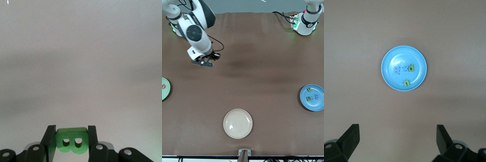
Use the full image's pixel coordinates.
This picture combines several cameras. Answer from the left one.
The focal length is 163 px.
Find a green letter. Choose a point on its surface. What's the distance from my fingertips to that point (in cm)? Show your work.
Where the fingertips would meet: at (71, 134), depth ≈ 16.4 cm
Green letter: at (71, 140), depth ≈ 15.1 cm
Forward = object depth - fingertip depth = 15.1 - 16.4 = -1.3 cm
Right of the fingertips ≈ 0.1 cm
Down from the fingertips ≈ 0.2 cm
Total distance = √(forward² + right² + down²) = √((-1.3)² + 0.1² + 0.2²) = 1.3 cm
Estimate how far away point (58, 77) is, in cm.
36.2
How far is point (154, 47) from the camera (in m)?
0.352
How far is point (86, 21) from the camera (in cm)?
32.7
